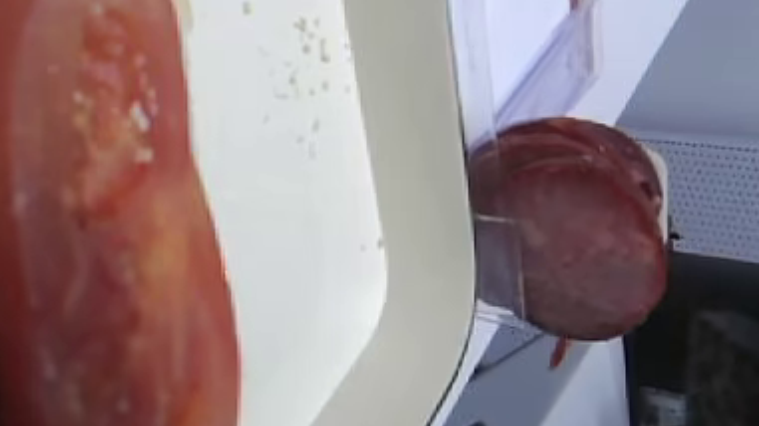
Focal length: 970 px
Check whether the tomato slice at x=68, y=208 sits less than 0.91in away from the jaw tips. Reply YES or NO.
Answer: NO
